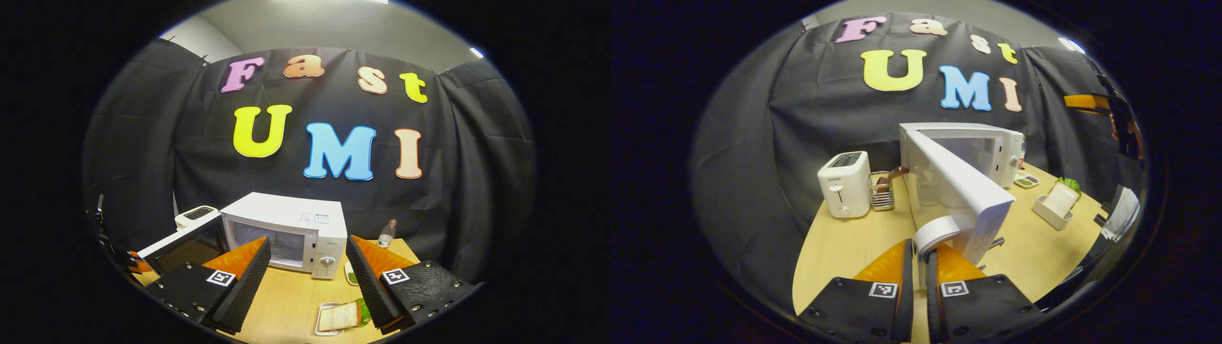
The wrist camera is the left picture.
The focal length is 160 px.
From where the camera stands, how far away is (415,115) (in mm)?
633

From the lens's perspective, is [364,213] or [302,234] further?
[364,213]

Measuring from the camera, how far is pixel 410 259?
1.476ft

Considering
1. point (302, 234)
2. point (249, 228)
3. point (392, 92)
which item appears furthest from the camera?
point (392, 92)

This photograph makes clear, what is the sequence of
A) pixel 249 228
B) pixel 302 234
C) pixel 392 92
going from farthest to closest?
1. pixel 392 92
2. pixel 249 228
3. pixel 302 234

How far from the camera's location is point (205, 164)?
73.4cm

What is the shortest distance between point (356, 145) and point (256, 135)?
494 mm

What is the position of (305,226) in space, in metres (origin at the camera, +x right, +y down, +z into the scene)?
(-0.001, 0.160, 0.400)

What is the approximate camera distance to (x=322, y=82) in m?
0.660

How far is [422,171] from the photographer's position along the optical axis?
651 millimetres

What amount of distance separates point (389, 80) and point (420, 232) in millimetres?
1027

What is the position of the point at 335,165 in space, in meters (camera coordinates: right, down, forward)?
(0.132, -0.055, 0.702)

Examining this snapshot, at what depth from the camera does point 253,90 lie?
68.2cm

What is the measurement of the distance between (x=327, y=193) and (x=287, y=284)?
490 millimetres

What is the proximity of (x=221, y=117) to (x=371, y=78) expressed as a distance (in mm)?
886

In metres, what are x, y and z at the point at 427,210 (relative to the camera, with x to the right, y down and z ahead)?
(0.695, 0.228, 0.649)

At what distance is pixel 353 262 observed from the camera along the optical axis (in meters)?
0.111

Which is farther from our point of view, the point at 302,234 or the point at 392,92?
the point at 392,92

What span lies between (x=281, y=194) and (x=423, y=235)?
89.3 cm

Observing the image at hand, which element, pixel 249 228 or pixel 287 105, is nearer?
pixel 249 228

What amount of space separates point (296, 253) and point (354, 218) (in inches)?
14.27

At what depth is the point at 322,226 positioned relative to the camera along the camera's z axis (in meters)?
0.408

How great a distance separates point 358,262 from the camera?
9.9cm
